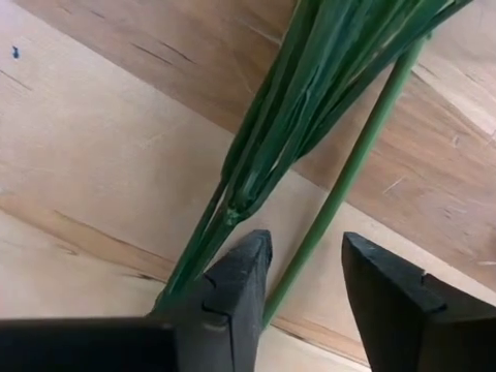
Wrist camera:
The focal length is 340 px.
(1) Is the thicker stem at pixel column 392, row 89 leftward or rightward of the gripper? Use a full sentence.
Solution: The side of the gripper that the thicker stem at pixel column 392, row 89 is on is the right.
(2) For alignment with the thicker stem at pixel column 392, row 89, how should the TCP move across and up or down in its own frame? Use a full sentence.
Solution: To center the thicker stem at pixel column 392, row 89 on the tool axis, the gripper moves 0.023 m right and 0.048 m up.
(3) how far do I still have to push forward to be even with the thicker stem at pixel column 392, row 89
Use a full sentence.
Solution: Counting only the direction the gripper points, the thicker stem at pixel column 392, row 89 is ahead of the jaw tips by 0.005 m.
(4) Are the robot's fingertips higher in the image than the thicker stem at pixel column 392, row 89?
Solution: No.
